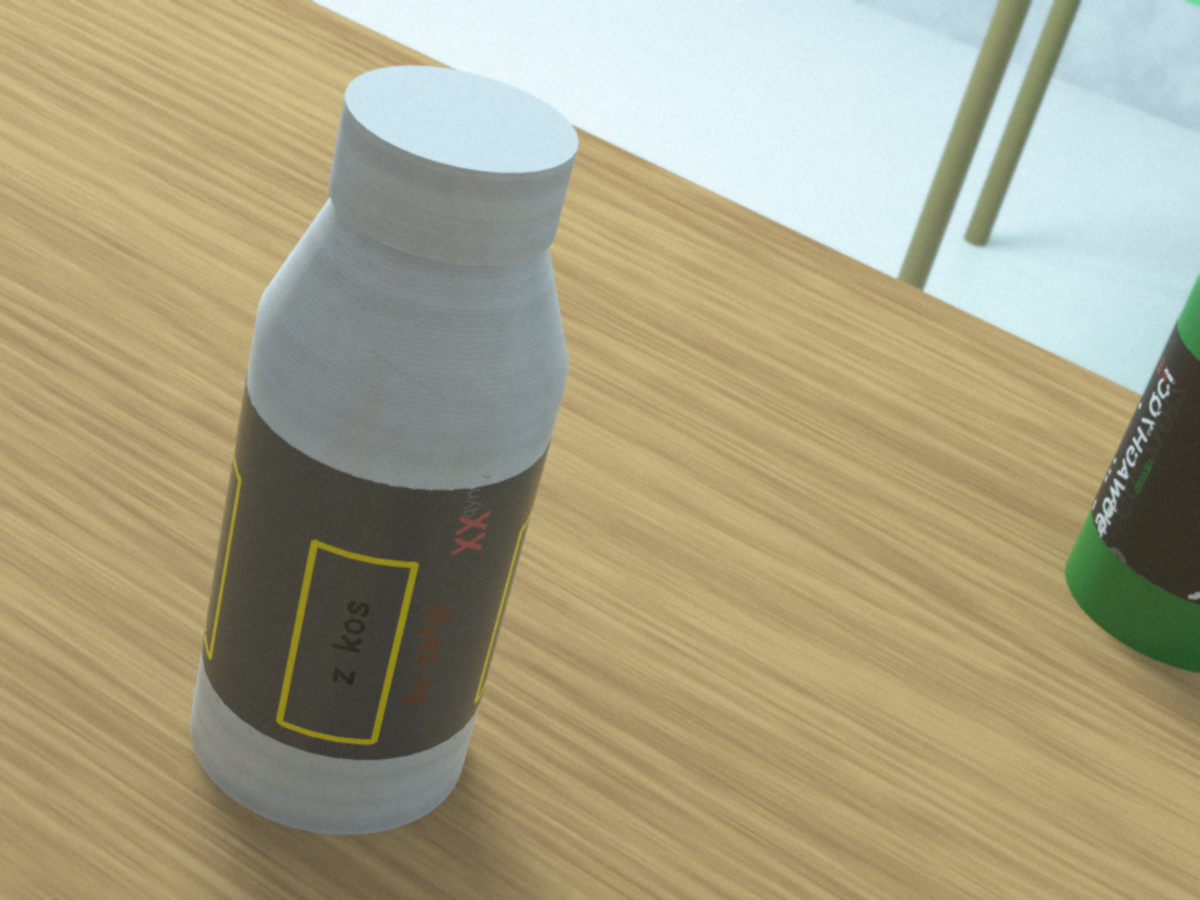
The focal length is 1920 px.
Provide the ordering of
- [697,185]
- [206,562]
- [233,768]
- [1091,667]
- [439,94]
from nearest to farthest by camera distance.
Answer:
[439,94]
[233,768]
[206,562]
[1091,667]
[697,185]

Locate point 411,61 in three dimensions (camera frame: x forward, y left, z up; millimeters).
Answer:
(530, 52, 107)

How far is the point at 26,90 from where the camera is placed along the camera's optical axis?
1.503 ft

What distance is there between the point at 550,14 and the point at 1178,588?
218.3 cm

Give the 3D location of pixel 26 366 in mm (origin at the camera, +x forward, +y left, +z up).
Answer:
(362, 108, 16)

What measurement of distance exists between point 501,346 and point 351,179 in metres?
0.028

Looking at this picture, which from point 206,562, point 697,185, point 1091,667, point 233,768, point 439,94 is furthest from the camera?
point 697,185

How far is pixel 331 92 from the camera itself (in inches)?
19.67

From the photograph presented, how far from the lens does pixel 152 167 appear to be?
0.441 m

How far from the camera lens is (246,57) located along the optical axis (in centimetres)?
50.5

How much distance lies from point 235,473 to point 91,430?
0.096 m

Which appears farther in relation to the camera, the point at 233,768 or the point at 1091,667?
the point at 1091,667

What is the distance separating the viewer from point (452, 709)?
0.277 m

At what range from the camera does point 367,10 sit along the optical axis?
2.319m

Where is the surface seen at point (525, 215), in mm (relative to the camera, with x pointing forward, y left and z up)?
(237, 9, 29)

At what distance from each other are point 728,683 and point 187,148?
0.204 meters

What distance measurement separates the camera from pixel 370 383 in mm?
241

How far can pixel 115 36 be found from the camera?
496 mm

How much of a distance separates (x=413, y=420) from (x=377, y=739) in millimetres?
54

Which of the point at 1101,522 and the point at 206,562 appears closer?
the point at 206,562

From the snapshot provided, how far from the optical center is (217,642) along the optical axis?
0.274 metres

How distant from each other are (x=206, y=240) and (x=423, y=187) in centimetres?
19.8

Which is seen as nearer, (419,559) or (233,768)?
(419,559)
